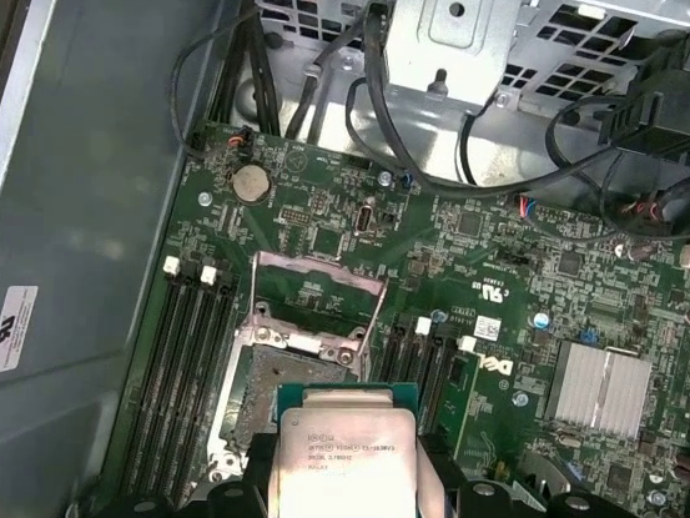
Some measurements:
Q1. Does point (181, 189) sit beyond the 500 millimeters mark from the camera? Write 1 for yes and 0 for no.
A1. 0

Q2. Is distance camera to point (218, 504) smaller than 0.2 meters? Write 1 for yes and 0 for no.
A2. 1

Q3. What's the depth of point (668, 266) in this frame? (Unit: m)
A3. 0.278 meters.

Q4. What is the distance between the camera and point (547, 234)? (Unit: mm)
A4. 277 millimeters.

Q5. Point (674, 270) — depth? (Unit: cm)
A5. 27.8 centimeters.

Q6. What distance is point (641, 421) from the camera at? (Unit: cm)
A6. 27.2 centimeters.

